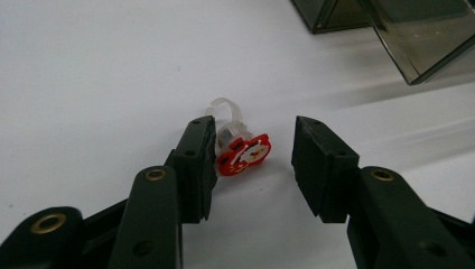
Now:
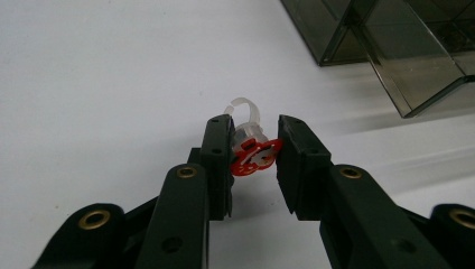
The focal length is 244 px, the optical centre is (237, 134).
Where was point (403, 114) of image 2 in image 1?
[410, 81]
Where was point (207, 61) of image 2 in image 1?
[185, 33]
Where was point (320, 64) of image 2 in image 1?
[313, 31]
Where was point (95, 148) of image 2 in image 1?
[57, 136]
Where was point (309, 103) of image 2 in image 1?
[302, 75]
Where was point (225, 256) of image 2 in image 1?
[209, 251]
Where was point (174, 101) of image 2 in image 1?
[147, 79]
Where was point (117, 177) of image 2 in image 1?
[82, 168]
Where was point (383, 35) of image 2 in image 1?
out of view
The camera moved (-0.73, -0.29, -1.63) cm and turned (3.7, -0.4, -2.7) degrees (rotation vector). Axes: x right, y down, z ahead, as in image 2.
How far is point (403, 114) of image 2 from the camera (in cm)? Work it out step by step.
Same point in image 1: (410, 81)
Lens distortion: small
With the camera's turn undone = (410, 81) rotated by (-3.7, 0.4, 2.7) degrees = (413, 105)
Shift in x = 413 − 403 = 10 px
Pixels from centre = 413 − 237 = 176 px
Depth = (focal length × move right − pixels from centre × move ahead) ÷ shift = (244 × (-0.73) − 176 × (-1.63)) ÷ 10 = (-178.12 − (-286.88)) ÷ 10 = 108.76 ÷ 10 = 10.9 cm
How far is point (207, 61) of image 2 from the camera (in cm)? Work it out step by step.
Same point in image 1: (185, 33)
Lens distortion: small
With the camera's turn undone = (185, 33) rotated by (-3.7, 0.4, 2.7) degrees = (192, 49)
Shift in x = 192 − 207 = -15 px
Pixels from centre = 192 − 237 = -45 px
Depth = (focal length × move right − pixels from centre × move ahead) ÷ shift = (244 × (-0.73) − (-45) × (-1.63)) ÷ (-15) = (-178.12 − 73.35) ÷ (-15) = -251.47 ÷ (-15) = 16.8 cm
